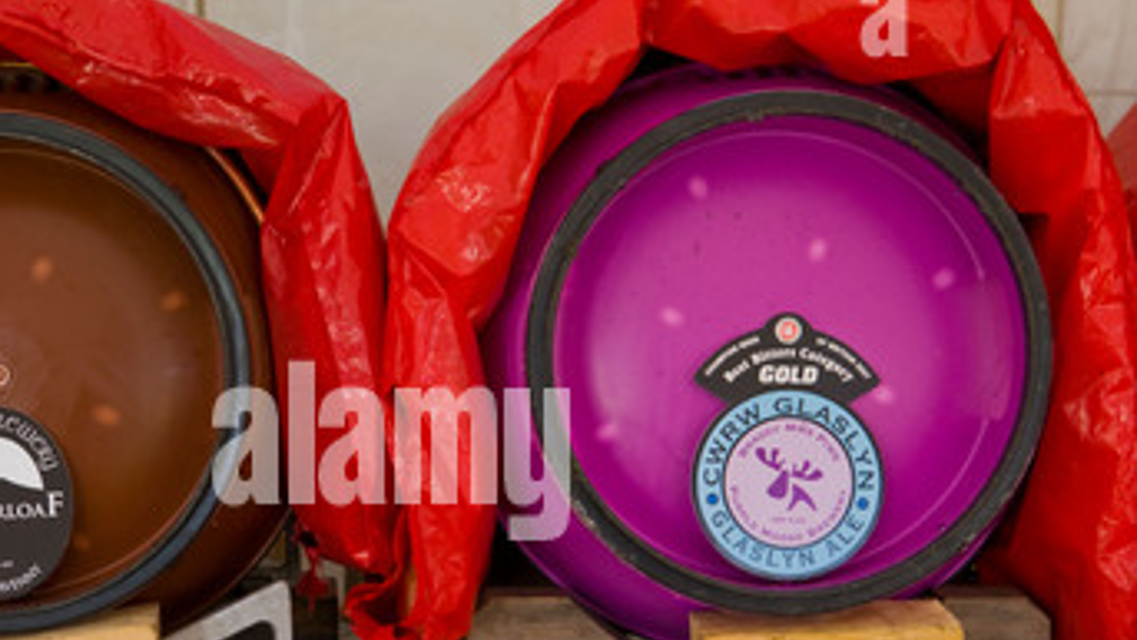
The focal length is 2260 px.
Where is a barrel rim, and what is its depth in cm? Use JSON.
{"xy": [764, 111], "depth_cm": 143.1}
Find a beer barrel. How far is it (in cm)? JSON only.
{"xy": [770, 349], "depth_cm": 145.4}
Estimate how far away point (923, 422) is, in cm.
147.8
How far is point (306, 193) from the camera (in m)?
1.49
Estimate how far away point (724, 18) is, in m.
1.44
